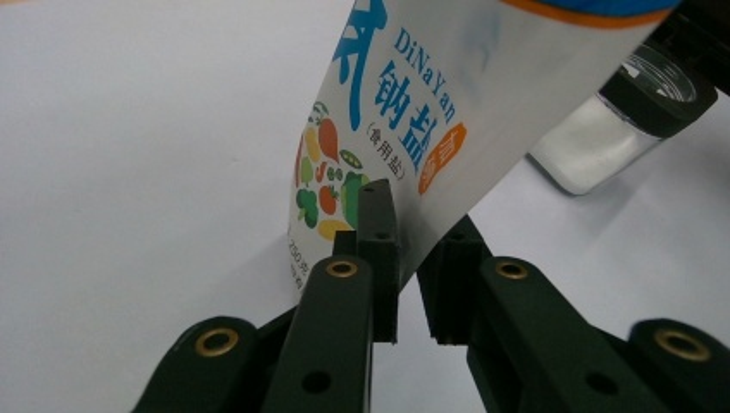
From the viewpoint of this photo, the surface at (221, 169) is 7.6 in away.
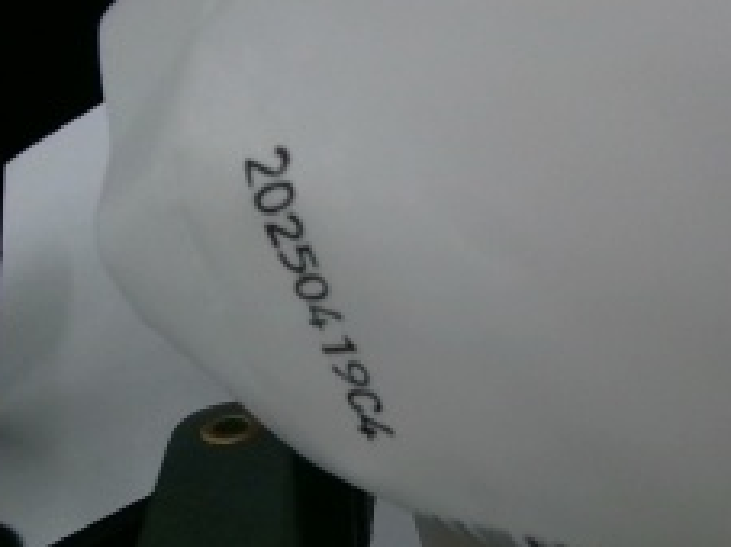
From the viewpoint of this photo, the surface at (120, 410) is 8.6 in away.
